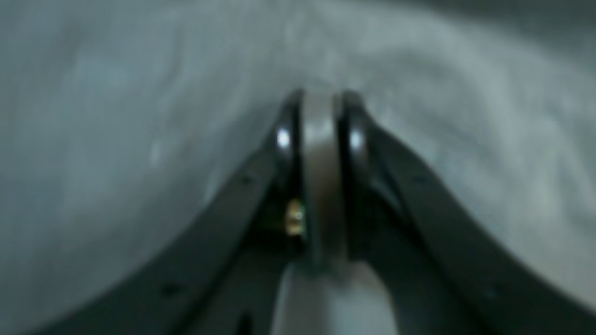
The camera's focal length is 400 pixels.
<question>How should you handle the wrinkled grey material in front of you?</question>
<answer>Pinch it gently and lift slowly so it doesn't snag or tear.</answer>
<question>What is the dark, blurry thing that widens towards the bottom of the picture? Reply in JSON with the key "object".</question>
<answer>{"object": "gripper"}</answer>
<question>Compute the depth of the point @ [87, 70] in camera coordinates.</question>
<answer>The camera is 121 millimeters from the point @ [87, 70].</answer>
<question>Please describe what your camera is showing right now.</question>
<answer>A blurry, dim view of a dark gripper with a pale strip down its middle, over a wrinkled grey, sheet-like surface.</answer>
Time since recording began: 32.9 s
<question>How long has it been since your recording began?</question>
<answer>32.9 seconds</answer>
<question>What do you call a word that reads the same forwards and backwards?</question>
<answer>A palindrome</answer>
